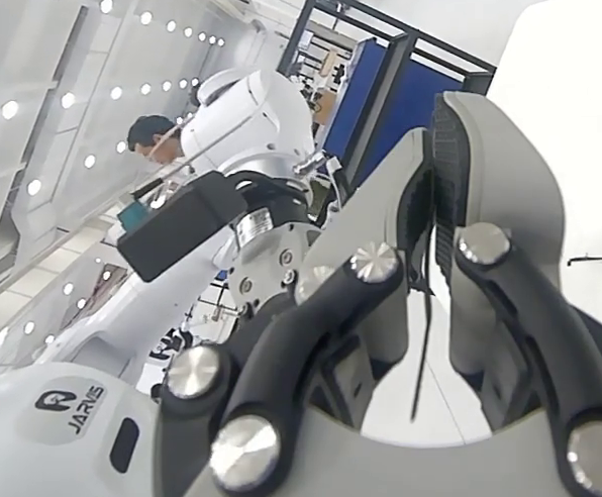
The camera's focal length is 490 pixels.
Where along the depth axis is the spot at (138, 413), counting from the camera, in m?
0.609 meters
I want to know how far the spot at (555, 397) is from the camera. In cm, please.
6.4 centimeters
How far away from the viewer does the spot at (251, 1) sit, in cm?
592.1 centimeters
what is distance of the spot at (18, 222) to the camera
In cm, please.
641.3 centimeters
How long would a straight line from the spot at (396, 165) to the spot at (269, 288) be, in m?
0.253 meters
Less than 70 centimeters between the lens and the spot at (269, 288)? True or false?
true
